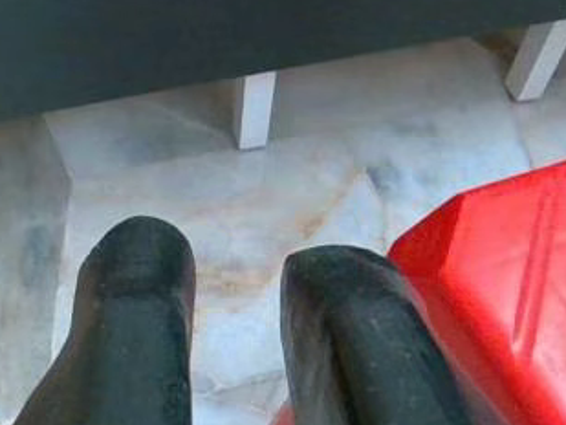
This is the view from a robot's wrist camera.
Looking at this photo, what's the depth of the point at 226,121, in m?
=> ~0.977 m
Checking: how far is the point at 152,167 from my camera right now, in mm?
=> ~916 mm
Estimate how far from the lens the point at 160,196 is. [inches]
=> ~35.0 in
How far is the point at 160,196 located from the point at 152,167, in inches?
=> ~1.9 in
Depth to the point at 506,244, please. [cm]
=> ~34.2 cm
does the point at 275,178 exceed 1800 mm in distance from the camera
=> no
